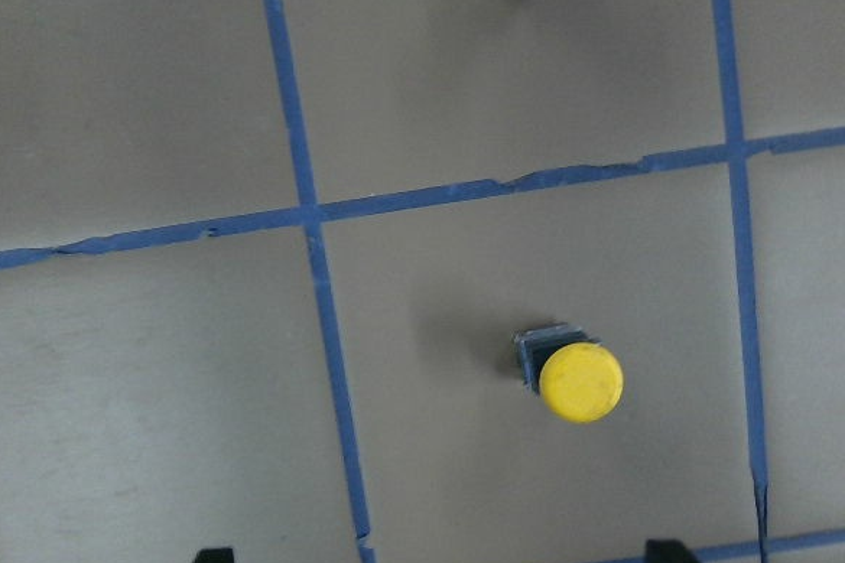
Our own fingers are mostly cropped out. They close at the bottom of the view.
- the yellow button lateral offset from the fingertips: right by 0.080 metres
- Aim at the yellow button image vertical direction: up
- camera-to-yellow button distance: 0.314 metres
